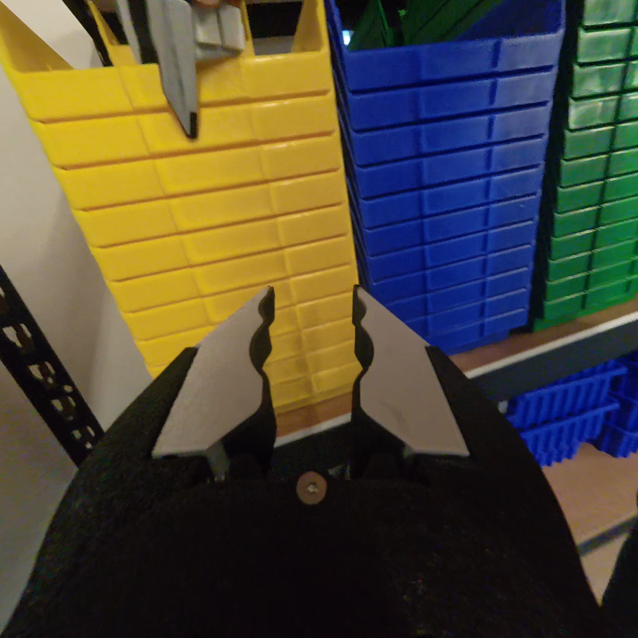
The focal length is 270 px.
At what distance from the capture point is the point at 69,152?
17.5cm

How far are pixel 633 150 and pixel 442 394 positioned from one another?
0.424 meters

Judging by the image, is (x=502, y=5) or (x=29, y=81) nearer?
(x=29, y=81)

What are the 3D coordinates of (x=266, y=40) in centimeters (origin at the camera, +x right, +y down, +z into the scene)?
(-12.3, -66.0, 63.3)

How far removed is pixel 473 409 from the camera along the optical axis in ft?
0.238

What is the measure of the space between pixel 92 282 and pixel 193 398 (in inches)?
34.81

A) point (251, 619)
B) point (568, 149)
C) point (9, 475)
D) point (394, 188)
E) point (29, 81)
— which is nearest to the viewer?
point (251, 619)

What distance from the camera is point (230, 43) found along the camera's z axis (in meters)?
0.177

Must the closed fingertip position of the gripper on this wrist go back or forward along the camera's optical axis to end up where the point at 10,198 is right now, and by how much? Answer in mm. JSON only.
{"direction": "forward", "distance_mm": 483}

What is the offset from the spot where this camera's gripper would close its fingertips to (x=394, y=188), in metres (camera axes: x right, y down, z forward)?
(0.069, -0.103, 0.089)

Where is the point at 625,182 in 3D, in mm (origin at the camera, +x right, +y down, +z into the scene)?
(345, -153, 301)

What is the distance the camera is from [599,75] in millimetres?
253

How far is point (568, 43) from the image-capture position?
0.802 ft

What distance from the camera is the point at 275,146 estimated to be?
206 millimetres

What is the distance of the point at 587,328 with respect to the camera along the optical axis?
0.352 metres

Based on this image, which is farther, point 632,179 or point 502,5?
point 632,179

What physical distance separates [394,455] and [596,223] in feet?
1.361

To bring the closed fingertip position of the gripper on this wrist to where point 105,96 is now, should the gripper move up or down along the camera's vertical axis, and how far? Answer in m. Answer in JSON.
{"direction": "up", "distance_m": 0.128}

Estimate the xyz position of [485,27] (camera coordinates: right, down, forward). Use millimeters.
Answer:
(184, -323, 296)

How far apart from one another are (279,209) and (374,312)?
14.9 cm

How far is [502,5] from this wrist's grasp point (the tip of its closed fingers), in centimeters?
38.0

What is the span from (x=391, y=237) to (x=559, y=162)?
19.7cm

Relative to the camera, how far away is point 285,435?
276mm

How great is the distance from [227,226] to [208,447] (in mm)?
194

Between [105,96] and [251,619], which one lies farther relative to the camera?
[105,96]

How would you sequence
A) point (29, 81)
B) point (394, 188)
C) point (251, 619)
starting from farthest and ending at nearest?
point (394, 188)
point (29, 81)
point (251, 619)

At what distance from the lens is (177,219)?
207mm
